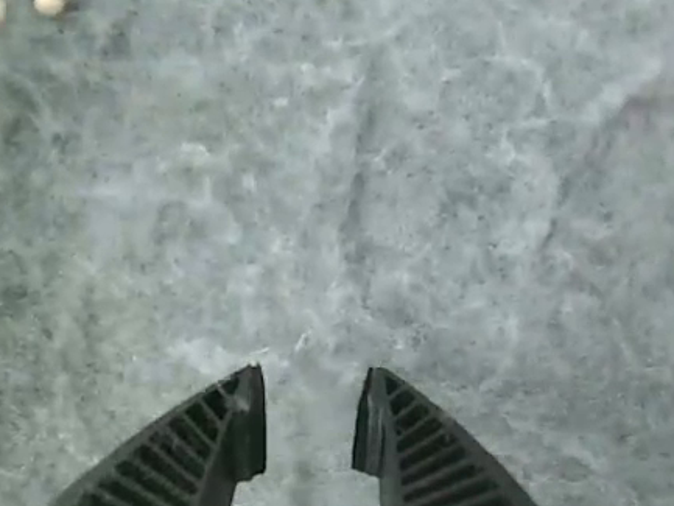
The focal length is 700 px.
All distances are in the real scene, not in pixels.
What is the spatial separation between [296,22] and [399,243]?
2.21 inches

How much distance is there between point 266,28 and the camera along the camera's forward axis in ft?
0.537

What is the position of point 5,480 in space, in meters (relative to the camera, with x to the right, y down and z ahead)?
(-0.076, 0.052, 0.158)

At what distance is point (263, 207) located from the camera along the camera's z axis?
0.525 feet

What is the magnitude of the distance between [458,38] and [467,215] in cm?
4.0

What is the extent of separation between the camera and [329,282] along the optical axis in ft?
0.520

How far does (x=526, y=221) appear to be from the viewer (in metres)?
0.159

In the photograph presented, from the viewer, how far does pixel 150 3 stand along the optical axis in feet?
0.541

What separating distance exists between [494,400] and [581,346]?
2.3 centimetres

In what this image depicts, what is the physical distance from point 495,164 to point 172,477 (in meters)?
0.099

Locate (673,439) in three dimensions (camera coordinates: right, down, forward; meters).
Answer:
(0.074, 0.041, 0.156)

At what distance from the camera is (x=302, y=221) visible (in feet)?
0.523

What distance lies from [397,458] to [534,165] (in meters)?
0.081

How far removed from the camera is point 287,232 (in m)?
0.159

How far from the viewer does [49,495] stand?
0.519 ft

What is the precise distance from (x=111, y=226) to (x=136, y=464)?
0.243 ft

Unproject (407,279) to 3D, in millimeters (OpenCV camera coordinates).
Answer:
(16, 6, 158)

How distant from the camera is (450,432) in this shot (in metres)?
0.113
